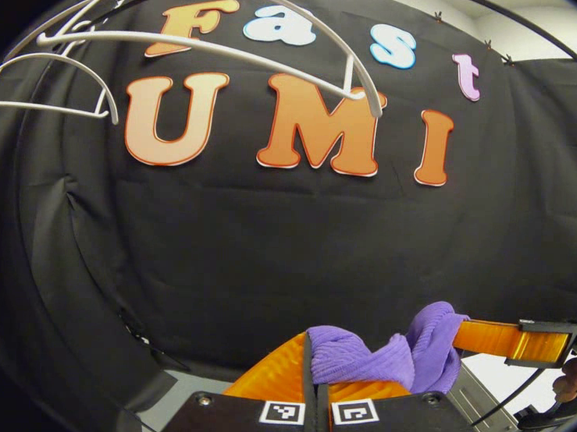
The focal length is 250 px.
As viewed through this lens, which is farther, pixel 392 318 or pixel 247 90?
pixel 392 318

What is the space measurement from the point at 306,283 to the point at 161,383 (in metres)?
0.934

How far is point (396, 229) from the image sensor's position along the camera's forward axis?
2.415ft

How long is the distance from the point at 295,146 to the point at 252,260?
1.356 ft

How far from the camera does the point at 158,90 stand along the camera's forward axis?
1.987 feet

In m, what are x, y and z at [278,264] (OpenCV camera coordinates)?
(-0.034, 0.176, 0.779)

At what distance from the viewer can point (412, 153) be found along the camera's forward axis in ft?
2.209

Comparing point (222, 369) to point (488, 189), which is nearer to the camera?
point (488, 189)

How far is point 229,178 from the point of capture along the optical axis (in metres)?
0.698

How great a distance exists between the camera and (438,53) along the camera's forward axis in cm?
57.2

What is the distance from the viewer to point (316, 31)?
0.582 m

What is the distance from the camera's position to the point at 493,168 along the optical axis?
2.214 feet

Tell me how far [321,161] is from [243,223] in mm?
309

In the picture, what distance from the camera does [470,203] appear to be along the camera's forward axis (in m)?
0.707

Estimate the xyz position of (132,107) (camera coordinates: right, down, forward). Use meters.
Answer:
(-0.510, -0.390, 0.611)

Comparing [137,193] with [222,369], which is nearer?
[137,193]

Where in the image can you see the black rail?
[521,20]

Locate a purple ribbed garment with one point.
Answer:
(386, 353)

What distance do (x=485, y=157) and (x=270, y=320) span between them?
104.1cm
